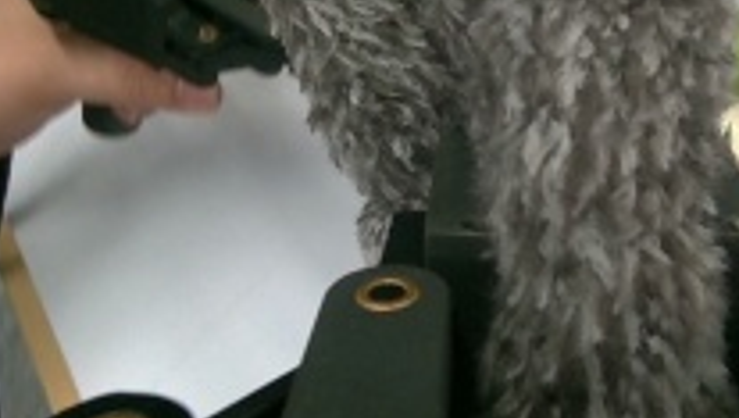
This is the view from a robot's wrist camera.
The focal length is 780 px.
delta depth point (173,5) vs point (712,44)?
Approx. 7.0 in.
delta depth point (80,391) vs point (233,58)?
Approx. 4.9 in.
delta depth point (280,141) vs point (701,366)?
Approx. 12.2 in.
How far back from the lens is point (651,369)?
Approx. 2.7 in.
